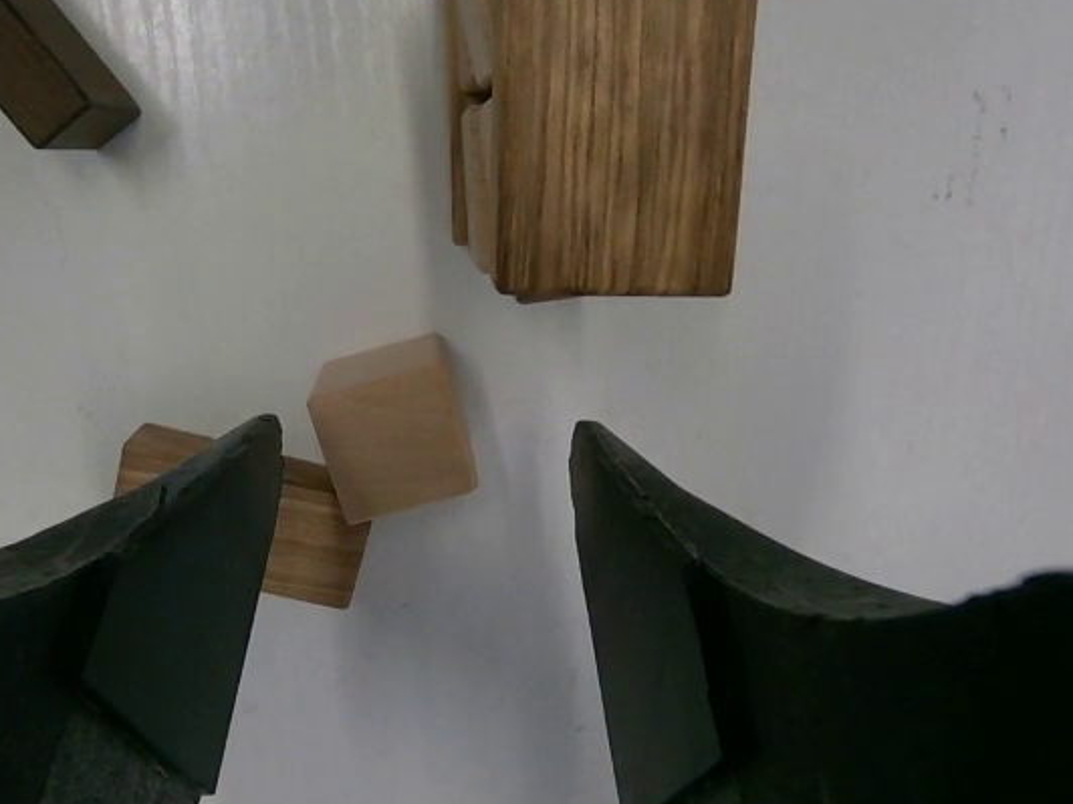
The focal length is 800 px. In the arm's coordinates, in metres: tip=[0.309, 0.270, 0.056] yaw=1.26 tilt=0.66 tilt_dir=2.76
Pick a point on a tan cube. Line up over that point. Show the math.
Tan cube: pixel (392, 428)
Spot straight below the gripper: (422, 409)
Offset right in the image ≈ -0.006 m
Offset up in the image ≈ -0.004 m
Image right, in the arm's axes = (cos(yaw), sin(yaw)) = (cos(1.26), sin(1.26)) = (0.306, 0.952)
Image up, in the arm's axes = (-sin(yaw), cos(yaw)) = (-0.952, 0.306)
Move = offset right × image right + offset up × image up = -0.006 × (0.306, 0.952) + (-0.004) × (-0.952, 0.306) = (0.002, -0.007) m
New position = tip + move = (0.309, 0.270) + (0.002, -0.007) = (0.311, 0.263) m
Distance to move = √(0.002² + (-0.007)²) = 0.007 m
Lined up before moving (within 0.02 m)? 0.007 < 0.02, so yes
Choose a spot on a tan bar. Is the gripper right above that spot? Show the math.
Tan bar: pixel (305, 541)
Spot straight below the gripper: (422, 409)
Offset right in the image ≈ -0.028 m
Offset up in the image ≈ -0.037 m
Image right, in the arm's axes = (cos(yaw), sin(yaw)) = (cos(1.26), sin(1.26)) = (0.306, 0.952)
Image up, in the arm's axes = (-sin(yaw), cos(yaw)) = (-0.952, 0.306)
Move = offset right × image right + offset up × image up = -0.028 × (0.306, 0.952) + (-0.037) × (-0.952, 0.306) = (0.027, -0.038) m
New position = tip + move = (0.309, 0.270) + (0.027, -0.038) = (0.336, 0.232) m
Distance to move = √(0.027² + (-0.038)²) = 0.047 m
Lined up (within 0.02 m)? 0.047 ≥ 0.02, so no
